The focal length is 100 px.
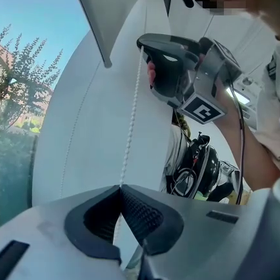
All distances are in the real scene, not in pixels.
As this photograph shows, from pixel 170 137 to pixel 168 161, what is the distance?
14.2 centimetres

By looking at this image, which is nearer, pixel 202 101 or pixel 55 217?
pixel 55 217

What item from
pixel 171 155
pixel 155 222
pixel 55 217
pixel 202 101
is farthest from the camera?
pixel 171 155

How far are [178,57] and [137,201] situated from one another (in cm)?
20.5

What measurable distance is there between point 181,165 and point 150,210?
592 mm

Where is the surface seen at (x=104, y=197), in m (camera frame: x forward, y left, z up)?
(0.072, 0.028, -0.050)

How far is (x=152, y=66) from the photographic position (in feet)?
0.53

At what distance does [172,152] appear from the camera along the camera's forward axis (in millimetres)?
572

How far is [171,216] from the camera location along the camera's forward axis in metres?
0.05

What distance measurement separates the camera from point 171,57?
0.451 feet

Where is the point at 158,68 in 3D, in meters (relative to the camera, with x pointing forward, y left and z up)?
(0.160, -0.040, 0.132)

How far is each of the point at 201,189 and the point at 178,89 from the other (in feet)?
1.95

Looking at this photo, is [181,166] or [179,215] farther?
[181,166]

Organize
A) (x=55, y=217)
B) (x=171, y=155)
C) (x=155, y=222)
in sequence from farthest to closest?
1. (x=171, y=155)
2. (x=155, y=222)
3. (x=55, y=217)

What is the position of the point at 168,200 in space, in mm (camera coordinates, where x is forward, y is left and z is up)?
(70, -24, -47)

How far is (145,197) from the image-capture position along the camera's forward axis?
7.7 centimetres

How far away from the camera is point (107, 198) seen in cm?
7.5

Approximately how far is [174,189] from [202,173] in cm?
19.4

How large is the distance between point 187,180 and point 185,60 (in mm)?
590

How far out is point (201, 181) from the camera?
0.52 meters

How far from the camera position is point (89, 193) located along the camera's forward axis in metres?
0.07

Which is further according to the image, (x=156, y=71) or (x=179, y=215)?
(x=156, y=71)

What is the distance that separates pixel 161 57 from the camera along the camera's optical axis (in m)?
0.15
